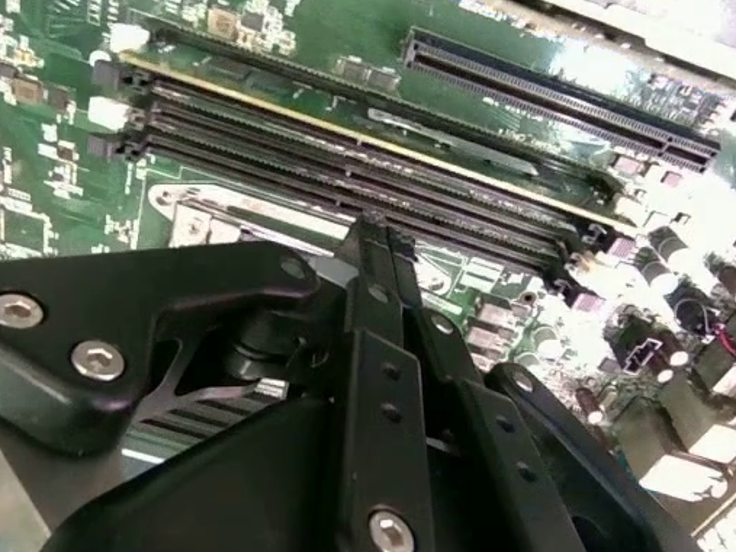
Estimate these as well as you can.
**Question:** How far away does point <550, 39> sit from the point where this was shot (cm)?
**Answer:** 15.5 cm

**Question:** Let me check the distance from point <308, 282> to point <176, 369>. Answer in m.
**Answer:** 0.030 m

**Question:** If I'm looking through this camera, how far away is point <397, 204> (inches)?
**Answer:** 7.2 in

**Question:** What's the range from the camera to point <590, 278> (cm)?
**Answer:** 17.4 cm

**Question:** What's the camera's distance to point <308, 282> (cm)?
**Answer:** 11.0 cm

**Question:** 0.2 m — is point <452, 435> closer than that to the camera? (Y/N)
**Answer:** Y

